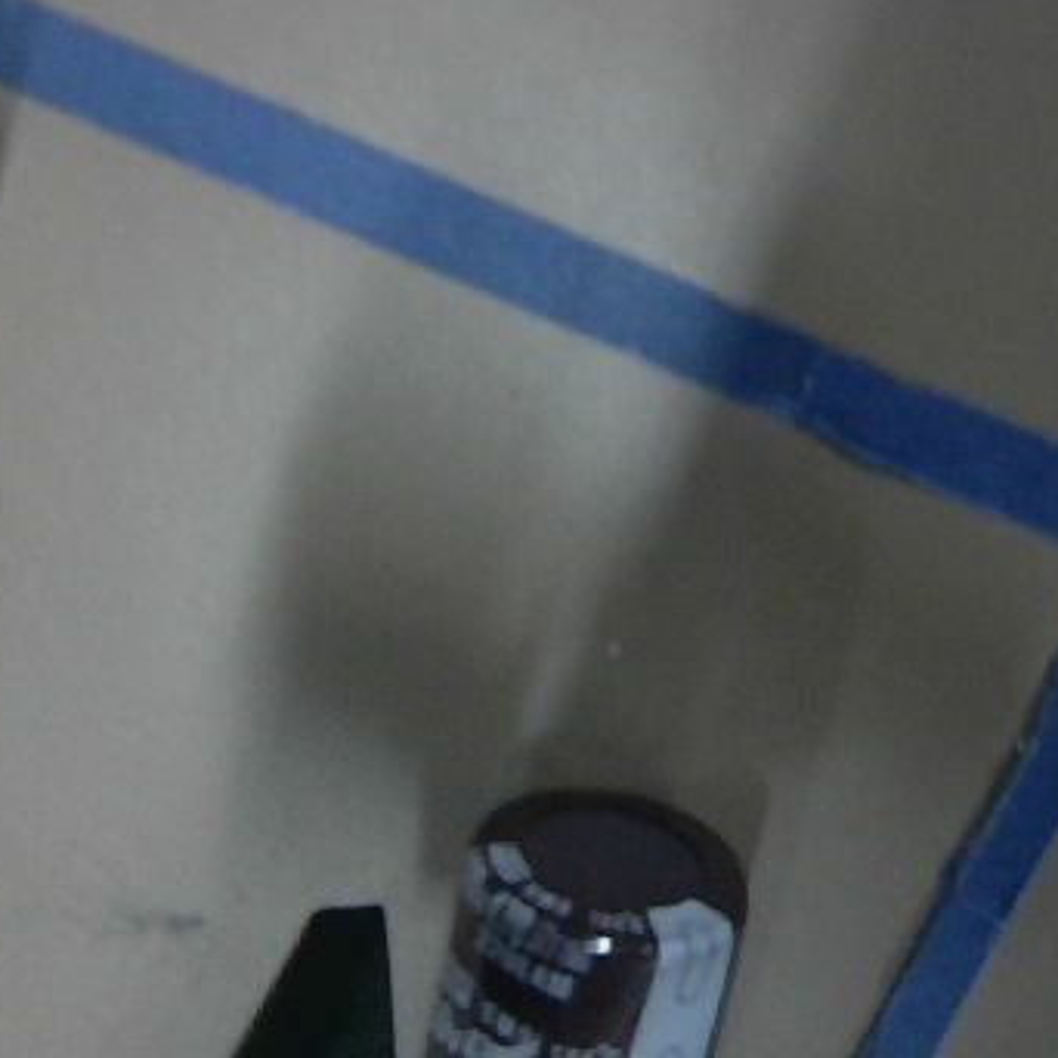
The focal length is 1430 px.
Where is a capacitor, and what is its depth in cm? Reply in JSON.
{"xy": [595, 932], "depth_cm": 14.3}
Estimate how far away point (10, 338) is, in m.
0.16
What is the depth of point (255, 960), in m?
0.18
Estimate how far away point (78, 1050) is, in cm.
18.2
